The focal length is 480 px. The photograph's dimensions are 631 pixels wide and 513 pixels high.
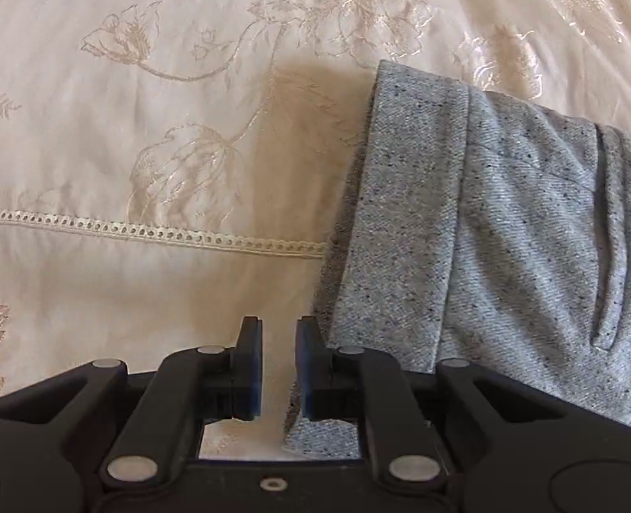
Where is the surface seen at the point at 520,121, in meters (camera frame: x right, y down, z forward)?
(0.087, -0.055, 0.181)

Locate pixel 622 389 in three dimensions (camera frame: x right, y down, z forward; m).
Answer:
(0.129, 0.058, 0.163)

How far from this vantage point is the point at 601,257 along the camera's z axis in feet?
0.56

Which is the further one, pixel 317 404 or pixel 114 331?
pixel 114 331

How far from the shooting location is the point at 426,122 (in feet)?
0.58

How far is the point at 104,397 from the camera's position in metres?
0.08

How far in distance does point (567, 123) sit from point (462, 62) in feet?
0.20

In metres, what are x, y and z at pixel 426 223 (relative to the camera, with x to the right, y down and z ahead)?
(0.041, -0.012, 0.171)

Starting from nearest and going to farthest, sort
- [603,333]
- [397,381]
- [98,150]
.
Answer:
[397,381] → [603,333] → [98,150]

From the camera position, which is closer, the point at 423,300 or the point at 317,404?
the point at 317,404

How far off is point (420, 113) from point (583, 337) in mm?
112

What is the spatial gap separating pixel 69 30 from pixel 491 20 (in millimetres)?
227

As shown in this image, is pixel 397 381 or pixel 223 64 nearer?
pixel 397 381

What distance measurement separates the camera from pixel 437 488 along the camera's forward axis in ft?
0.19

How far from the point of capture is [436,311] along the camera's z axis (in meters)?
0.17

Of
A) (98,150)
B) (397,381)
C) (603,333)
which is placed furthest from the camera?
(98,150)

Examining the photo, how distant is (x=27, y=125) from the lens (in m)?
0.19

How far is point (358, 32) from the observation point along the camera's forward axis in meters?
0.21

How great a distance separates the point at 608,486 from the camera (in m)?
0.05

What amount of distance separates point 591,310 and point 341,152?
12.5 cm

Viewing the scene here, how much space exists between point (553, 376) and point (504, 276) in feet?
0.15

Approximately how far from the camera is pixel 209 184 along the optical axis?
0.19 meters

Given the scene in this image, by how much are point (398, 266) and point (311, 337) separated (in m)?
0.06
